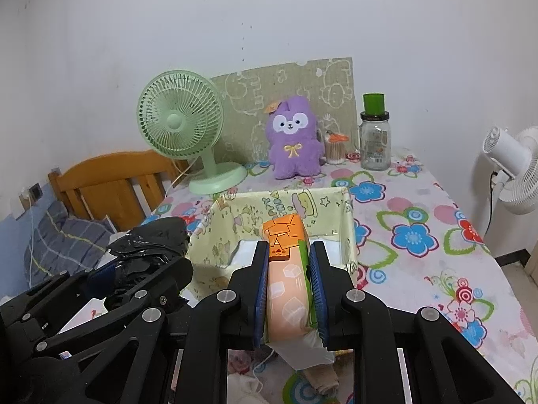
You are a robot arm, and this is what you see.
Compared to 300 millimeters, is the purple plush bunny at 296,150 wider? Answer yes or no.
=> no
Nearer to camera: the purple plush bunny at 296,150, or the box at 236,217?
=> The box, it seems.
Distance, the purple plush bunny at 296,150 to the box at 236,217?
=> About 267 millimeters.
